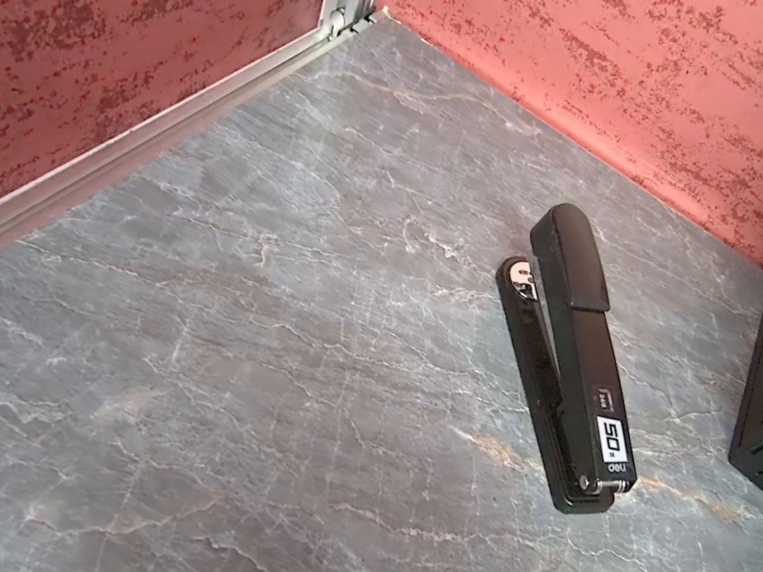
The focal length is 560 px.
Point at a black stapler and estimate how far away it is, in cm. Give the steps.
Pixel: (551, 292)
Edge pixels: (537, 223), (607, 508)
Size in pixels = sqrt((607 - 537)^2 + (508 - 223)^2) = 293 px
Actual size: about 14.5 cm
Depth = focal length * actual size / size in pixels = 560 * 14.5 / 293 = 27.7 cm
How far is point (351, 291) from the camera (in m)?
0.297
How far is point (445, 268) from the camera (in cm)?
33.4
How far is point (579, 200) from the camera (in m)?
0.431
